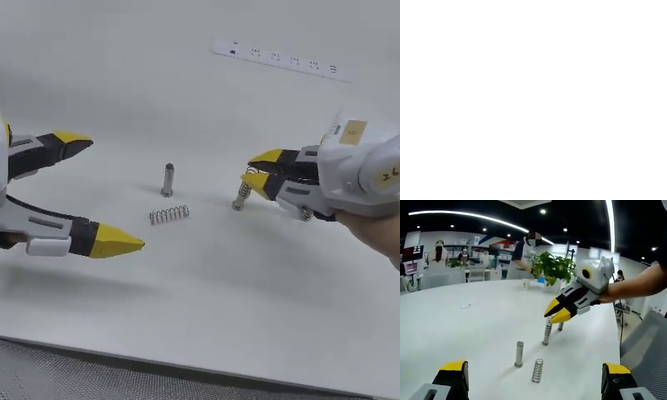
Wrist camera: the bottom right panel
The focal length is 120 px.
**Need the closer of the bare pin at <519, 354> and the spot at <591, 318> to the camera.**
The closer one is the bare pin at <519, 354>.

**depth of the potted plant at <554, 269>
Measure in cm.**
Maybe 86.3 cm.

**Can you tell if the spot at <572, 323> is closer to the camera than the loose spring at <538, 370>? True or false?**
false

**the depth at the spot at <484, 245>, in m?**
Looks like 4.656 m.

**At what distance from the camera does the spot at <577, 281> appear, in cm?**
28.5 cm.

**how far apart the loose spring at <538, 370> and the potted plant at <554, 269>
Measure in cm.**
Somewhere around 78.4 cm.

